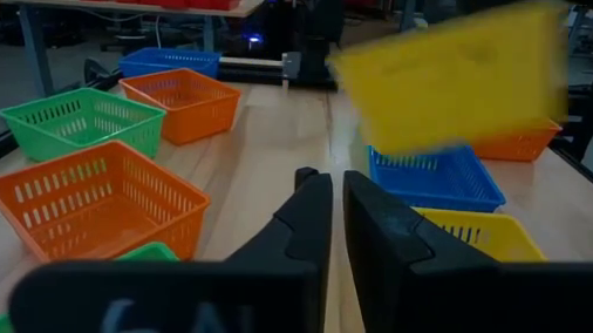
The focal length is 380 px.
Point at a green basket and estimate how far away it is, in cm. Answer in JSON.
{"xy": [62, 123], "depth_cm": 49.4}
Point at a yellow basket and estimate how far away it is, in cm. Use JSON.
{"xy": [491, 232], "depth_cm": 31.2}
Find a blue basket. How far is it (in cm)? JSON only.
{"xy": [442, 181], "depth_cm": 46.4}
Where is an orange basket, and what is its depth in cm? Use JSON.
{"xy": [93, 203], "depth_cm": 36.8}
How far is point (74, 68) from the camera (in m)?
3.138
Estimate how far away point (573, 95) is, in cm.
71.6
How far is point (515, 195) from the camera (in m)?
0.452
